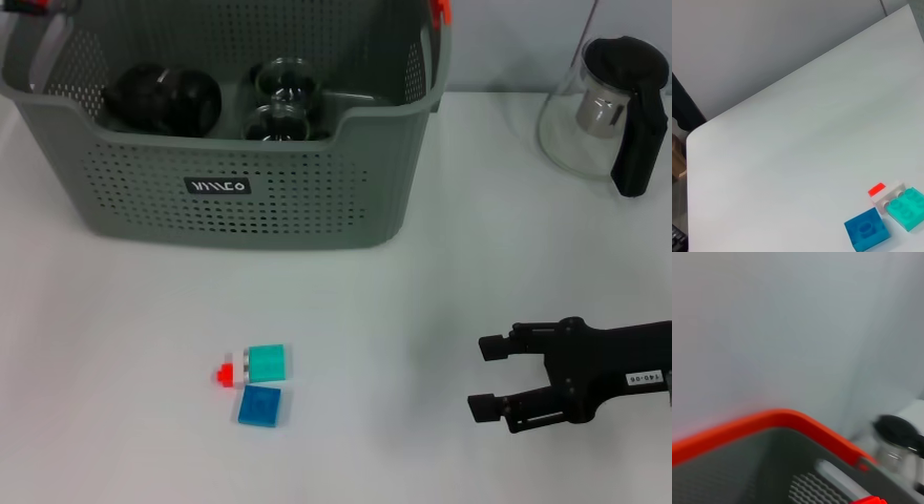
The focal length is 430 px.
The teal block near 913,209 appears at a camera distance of 35 cm.
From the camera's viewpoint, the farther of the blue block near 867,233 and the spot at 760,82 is the spot at 760,82.
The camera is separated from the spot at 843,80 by 65 cm.
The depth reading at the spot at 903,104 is 51 cm.
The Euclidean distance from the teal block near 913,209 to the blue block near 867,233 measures 4 cm.
